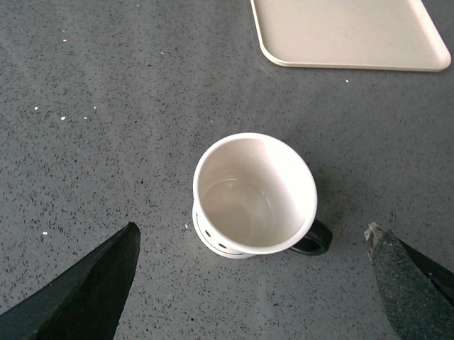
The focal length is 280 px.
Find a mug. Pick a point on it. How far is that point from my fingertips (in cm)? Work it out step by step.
Where the fingertips would meet: at (250, 233), depth ~ 10.2 cm
Mug: at (254, 208), depth ~ 28.3 cm
Ahead = object depth - fingertip depth = 28.3 - 10.2 = 18.1 cm
Right of the fingertips ~ 1.9 cm
Down from the fingertips ~ 1.3 cm
Total distance = sqrt(ahead**2 + right**2 + down**2) = sqrt(18.1**2 + 1.9**2 + 1.3**2) = 18.2 cm
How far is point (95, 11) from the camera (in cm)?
35.5
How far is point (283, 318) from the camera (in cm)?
25.6
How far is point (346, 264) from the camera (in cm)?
28.4
